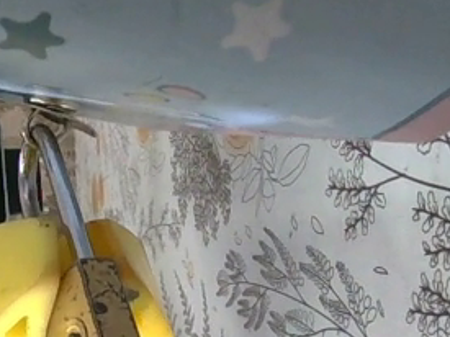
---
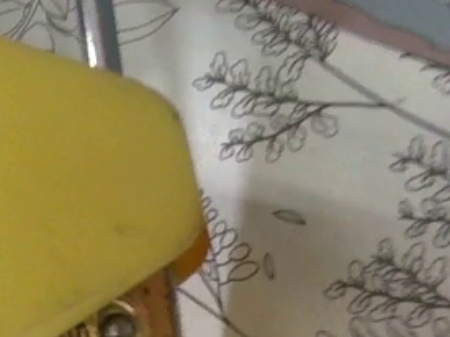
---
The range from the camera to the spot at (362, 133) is 0.100 m.
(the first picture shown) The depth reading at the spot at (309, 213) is 0.170 m.
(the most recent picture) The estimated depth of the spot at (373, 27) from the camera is 0.103 m.
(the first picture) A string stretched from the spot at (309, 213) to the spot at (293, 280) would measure 0.021 m.
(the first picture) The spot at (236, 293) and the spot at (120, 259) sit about 0.110 m from each other.
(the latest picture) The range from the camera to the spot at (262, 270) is 0.099 m.
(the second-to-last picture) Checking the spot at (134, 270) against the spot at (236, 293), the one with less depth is the spot at (134, 270).
